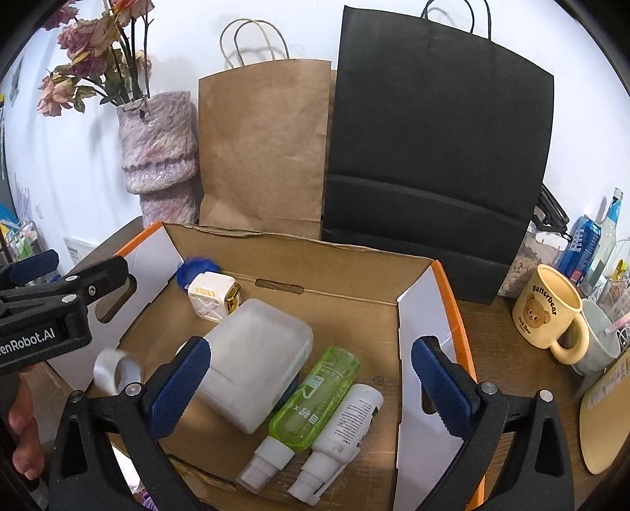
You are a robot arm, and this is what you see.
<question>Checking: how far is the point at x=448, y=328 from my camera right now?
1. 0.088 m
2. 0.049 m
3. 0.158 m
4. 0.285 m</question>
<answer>3</answer>
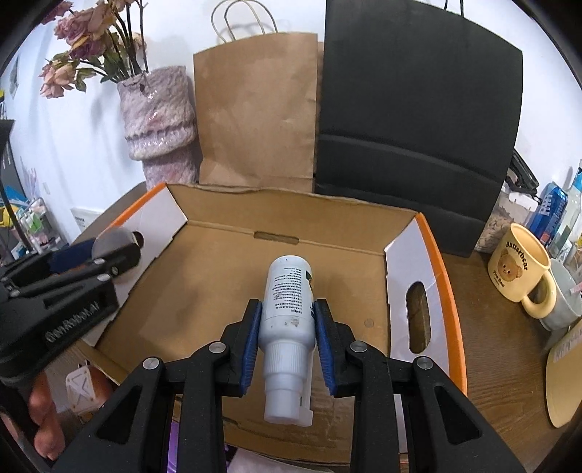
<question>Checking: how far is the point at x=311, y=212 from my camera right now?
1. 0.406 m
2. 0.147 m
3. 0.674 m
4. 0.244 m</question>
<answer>4</answer>
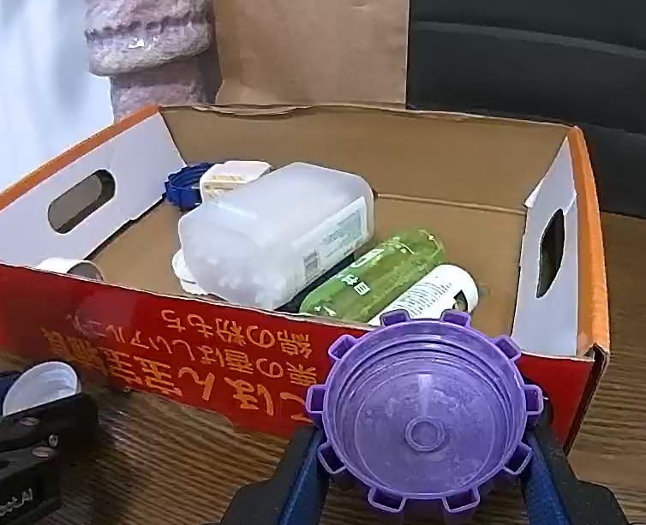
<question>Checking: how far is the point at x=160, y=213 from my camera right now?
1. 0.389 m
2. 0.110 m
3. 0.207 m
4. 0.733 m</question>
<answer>1</answer>
